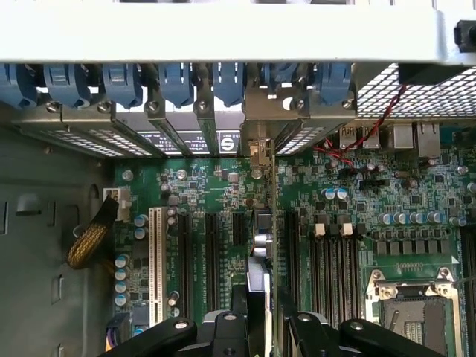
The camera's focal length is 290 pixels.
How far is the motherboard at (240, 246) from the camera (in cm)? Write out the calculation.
Real size ~ 27.7 cm
Edges: (115, 244), (464, 251)
Apparent size = sqrt((464 - 115)**2 + (251 - 244)**2) = 349 px
Distance = focal length * real size / apparent size = 290 * 27.7 / 349 = 23.0 cm
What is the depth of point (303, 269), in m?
0.227
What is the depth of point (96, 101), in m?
0.117
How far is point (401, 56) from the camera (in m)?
0.083
